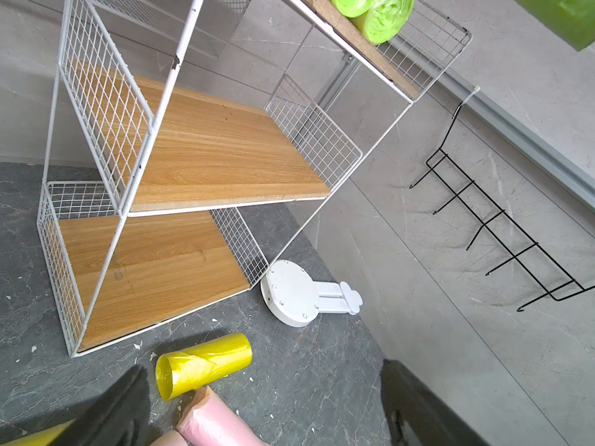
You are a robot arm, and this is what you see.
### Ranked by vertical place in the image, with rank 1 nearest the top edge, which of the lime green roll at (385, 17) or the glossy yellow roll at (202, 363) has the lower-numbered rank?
The lime green roll.

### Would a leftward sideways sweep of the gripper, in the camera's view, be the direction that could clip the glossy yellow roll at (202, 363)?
Yes.

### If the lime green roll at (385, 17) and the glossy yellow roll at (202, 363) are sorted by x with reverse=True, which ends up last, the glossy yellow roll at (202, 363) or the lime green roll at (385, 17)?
The glossy yellow roll.

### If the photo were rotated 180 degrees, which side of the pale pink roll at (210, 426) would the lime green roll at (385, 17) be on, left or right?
Left.

